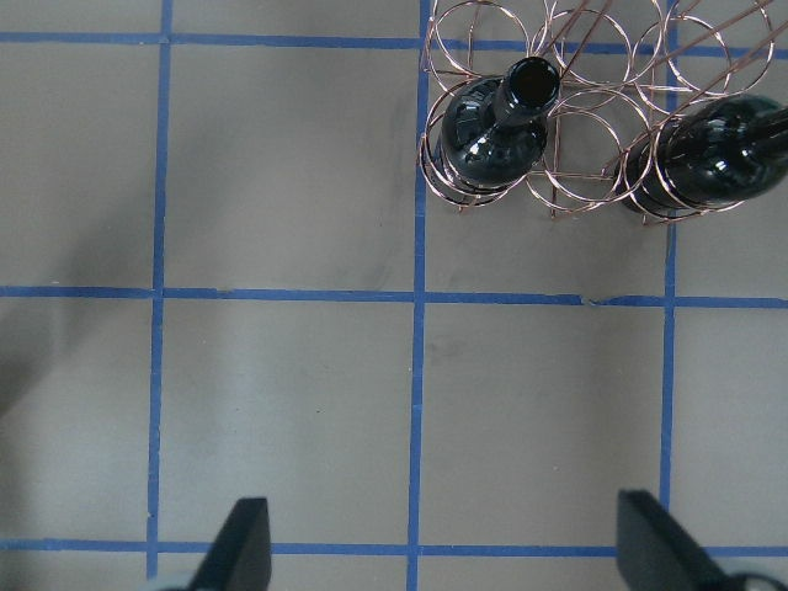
> Is the gripper currently to the right of the bottle at (494,132), so that it must move left? (Y/N)
N
> What distance separates the bottle at (494,132) from the camera in meters? Roughly is fine.
Around 0.35m.
> How much up-down offset separates the bottle at (494,132) from the TCP's approach line in the tool frame in meters? Roughly is fine.
Just 0.14m up.
